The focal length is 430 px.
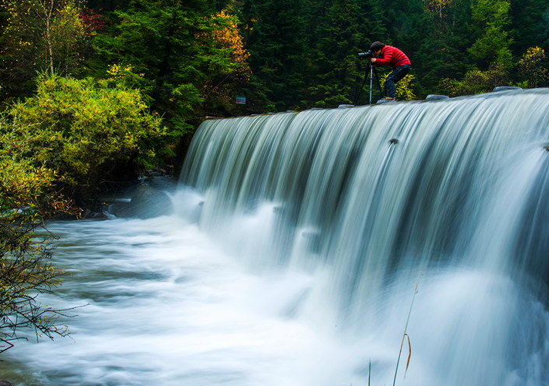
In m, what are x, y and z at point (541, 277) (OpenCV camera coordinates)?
(2.49, 0.79, 3.89)

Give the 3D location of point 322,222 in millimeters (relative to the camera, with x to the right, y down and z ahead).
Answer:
(886, 543, 7850)

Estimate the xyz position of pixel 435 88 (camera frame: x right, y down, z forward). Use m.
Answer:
(14.35, -9.29, 36.89)

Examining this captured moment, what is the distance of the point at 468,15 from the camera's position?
3718 cm

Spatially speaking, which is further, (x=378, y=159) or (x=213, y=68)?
(x=213, y=68)

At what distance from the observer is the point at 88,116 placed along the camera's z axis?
11686mm

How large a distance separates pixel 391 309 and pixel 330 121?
4.91 m

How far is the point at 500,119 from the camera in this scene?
5.20 meters

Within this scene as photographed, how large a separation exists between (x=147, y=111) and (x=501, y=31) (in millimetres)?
35761

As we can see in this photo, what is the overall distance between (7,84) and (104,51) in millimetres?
8622

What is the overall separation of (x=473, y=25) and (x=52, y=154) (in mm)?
36662

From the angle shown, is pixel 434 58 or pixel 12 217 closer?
pixel 12 217

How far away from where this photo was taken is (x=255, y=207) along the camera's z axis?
1044cm

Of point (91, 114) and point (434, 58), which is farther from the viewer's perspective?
point (434, 58)

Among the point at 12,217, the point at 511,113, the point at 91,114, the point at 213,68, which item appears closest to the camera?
the point at 12,217

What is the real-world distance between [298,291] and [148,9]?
1478 cm

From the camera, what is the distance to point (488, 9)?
36.5 metres

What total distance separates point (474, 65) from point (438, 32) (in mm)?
7656

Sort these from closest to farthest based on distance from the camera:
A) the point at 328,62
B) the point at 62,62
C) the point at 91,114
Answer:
the point at 91,114 < the point at 62,62 < the point at 328,62

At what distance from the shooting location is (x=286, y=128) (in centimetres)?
1090

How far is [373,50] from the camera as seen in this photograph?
1073cm

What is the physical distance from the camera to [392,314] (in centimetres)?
520

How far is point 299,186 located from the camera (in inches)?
358
